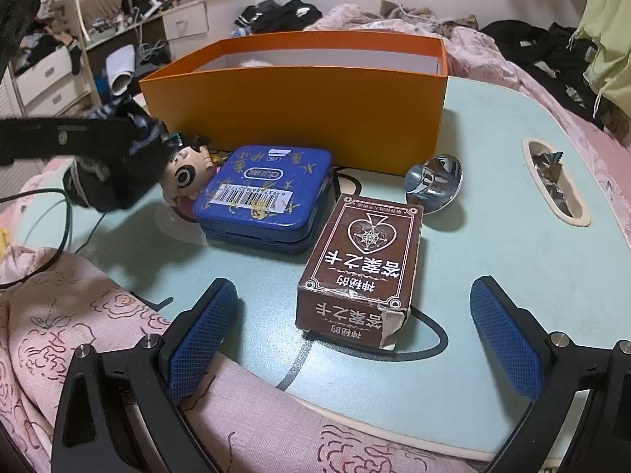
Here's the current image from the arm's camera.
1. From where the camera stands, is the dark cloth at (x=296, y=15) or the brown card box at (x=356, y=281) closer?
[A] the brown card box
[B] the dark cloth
A
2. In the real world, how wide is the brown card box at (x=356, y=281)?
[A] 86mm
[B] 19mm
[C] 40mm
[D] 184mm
C
